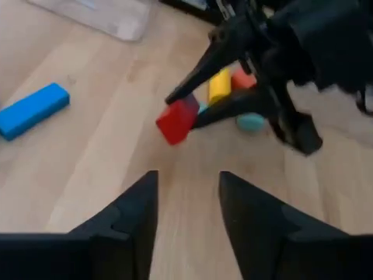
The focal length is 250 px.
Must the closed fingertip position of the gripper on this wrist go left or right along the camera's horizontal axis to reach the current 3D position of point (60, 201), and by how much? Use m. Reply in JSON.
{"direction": "left", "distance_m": 0.110}

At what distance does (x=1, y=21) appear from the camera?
299 mm

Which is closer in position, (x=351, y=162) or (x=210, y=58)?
(x=210, y=58)

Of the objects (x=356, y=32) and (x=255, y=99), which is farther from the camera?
(x=255, y=99)

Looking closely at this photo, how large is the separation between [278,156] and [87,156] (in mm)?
240

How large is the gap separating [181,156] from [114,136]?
7.7 centimetres

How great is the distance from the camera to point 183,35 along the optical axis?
1.404 feet

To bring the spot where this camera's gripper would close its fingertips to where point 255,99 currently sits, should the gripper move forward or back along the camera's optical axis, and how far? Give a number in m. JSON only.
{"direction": "forward", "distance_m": 0.103}

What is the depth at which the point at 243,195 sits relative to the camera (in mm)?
82

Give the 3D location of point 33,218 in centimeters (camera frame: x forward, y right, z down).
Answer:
(19.4, -12.5, 6.5)

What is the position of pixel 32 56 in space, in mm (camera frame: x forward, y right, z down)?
(287, -185, -101)

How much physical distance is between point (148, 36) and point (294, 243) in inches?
15.43

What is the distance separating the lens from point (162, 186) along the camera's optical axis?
10.03 inches

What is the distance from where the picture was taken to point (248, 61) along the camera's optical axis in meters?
0.224

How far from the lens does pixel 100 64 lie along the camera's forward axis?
12.62 inches

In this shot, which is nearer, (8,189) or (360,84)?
(360,84)

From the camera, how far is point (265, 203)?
0.077 metres

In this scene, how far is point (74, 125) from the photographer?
25.6 cm

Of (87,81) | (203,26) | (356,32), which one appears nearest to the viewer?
(356,32)

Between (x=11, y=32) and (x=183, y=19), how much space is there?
0.921 feet

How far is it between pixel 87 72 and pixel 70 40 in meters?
0.062

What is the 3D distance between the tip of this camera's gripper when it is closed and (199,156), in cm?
18.5

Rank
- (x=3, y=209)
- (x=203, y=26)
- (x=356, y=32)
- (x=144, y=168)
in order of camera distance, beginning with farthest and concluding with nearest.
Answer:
1. (x=203, y=26)
2. (x=144, y=168)
3. (x=3, y=209)
4. (x=356, y=32)

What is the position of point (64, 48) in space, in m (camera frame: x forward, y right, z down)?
(0.313, -0.158, -0.119)

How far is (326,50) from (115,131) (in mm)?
202

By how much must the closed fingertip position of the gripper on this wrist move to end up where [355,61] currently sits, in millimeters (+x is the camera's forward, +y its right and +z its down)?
(53, 102, -68)

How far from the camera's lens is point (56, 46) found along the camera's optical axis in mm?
309
